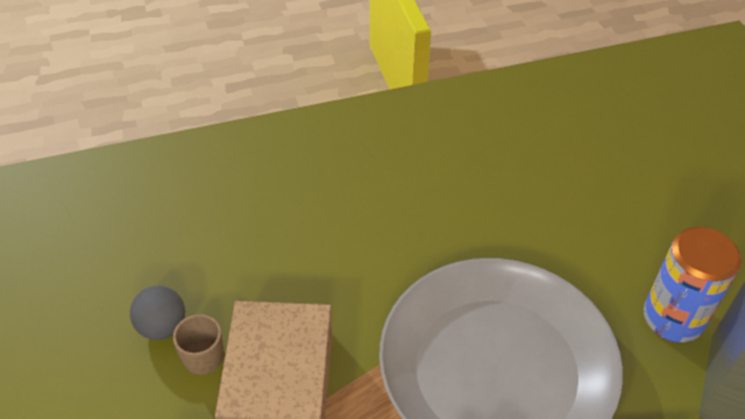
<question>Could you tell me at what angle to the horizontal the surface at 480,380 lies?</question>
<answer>0°</answer>
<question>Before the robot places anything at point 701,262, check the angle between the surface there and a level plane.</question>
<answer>0°</answer>
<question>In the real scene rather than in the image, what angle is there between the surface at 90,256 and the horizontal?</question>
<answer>0°</answer>
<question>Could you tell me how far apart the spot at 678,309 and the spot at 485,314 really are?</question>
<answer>19.7 cm</answer>
